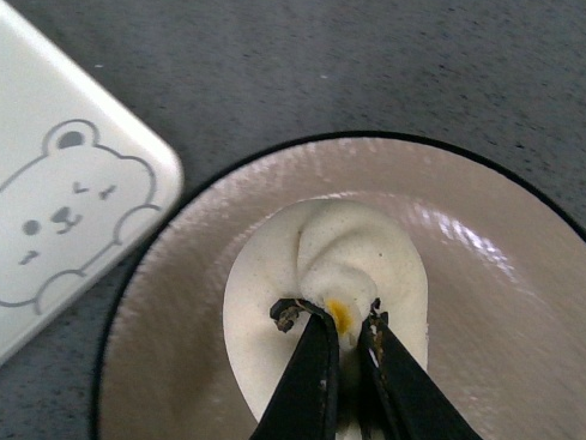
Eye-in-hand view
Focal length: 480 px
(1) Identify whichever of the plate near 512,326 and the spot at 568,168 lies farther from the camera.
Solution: spot at 568,168
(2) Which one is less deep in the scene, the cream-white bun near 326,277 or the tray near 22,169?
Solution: cream-white bun
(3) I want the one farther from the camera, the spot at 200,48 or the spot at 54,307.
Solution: spot at 200,48
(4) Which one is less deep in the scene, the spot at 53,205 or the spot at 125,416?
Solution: spot at 125,416
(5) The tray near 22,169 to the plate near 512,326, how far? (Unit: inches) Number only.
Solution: 11.8
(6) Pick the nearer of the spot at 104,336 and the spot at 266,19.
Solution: spot at 104,336
